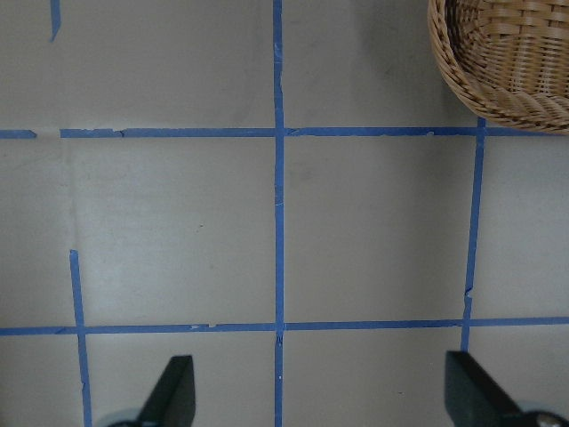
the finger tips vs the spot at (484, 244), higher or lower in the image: lower
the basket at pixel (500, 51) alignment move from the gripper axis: 8.8 inches right and 8.0 inches up
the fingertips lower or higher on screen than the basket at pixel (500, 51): lower
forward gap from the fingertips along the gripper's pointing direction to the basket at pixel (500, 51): 12.6 inches
